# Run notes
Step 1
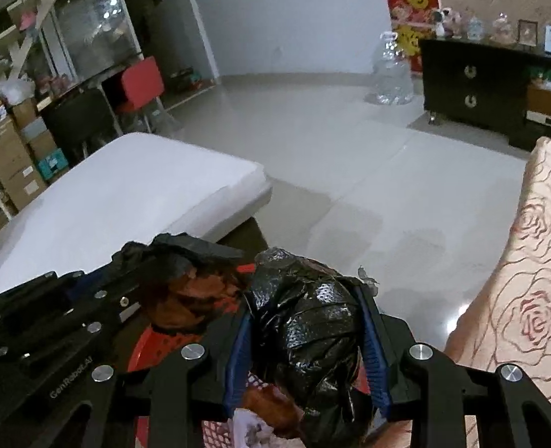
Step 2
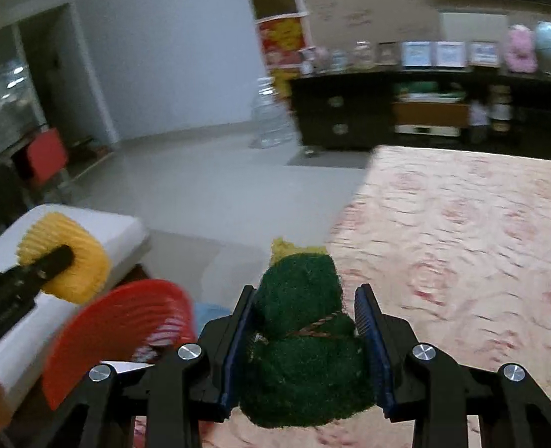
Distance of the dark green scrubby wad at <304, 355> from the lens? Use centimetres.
8.8
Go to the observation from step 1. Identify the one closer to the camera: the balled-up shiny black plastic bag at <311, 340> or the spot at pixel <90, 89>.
balled-up shiny black plastic bag at <311, 340>
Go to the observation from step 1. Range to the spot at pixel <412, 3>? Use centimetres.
129.7
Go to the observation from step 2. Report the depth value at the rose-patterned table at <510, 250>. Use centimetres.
31.0
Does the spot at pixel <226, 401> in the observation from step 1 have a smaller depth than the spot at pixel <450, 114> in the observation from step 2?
Yes
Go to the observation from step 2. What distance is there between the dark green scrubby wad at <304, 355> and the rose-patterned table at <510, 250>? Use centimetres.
36.5
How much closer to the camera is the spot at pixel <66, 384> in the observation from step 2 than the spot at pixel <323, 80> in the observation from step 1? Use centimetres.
198.4
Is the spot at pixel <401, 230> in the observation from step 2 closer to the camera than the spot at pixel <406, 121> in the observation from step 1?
Yes
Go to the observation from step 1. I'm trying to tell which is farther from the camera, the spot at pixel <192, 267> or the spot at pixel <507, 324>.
spot at pixel <507, 324>
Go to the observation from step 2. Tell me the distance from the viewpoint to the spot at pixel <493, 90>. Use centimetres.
105.4
